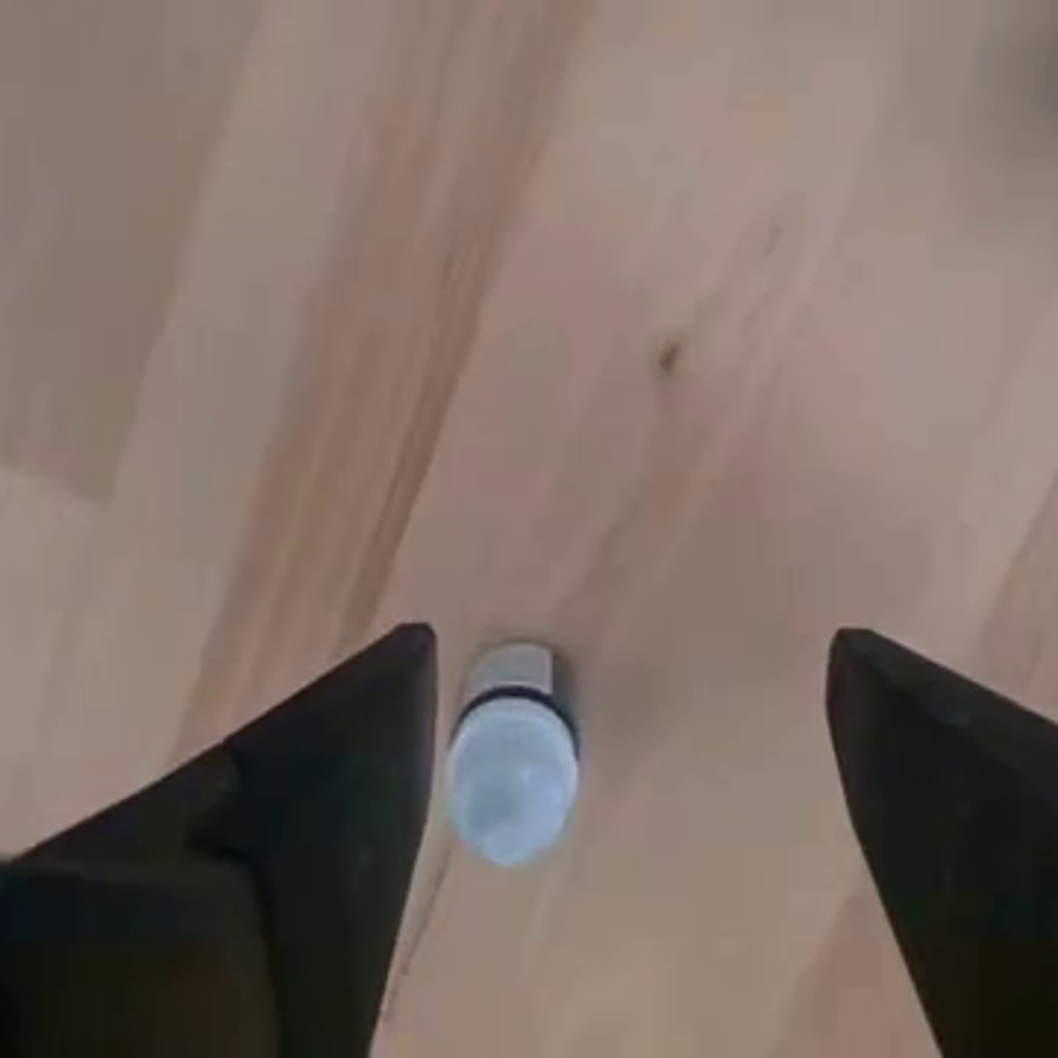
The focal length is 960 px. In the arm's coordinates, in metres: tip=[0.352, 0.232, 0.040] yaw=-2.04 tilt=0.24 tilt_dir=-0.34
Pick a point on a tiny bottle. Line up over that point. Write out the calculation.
Tiny bottle: at (506, 771)
Spot straight below the gripper: (621, 605)
Gap right in the picture ≈ -0.016 m
Gap up in the picture ≈ -0.014 m
Picture right, in the arm's axes = (cos(yaw), sin(yaw)) = (cos(-2.04), sin(-2.04)) = (-0.452, -0.892)
Picture up, in the arm's axes = (-sin(yaw), cos(yaw)) = (0.892, -0.452)
Move = gap right × picture right + gap up × picture up = -0.016 × (-0.452, -0.892) + (-0.014) × (0.892, -0.452) = (-0.005, 0.021) m
Target = tip + move = (0.352, 0.232) + (-0.005, 0.021) = (0.347, 0.253) m
Distance to move = √((-0.005)² + 0.021²) = 0.022 m
Already lined up (within 0.02 m)? 0.022 ≥ 0.02, so no
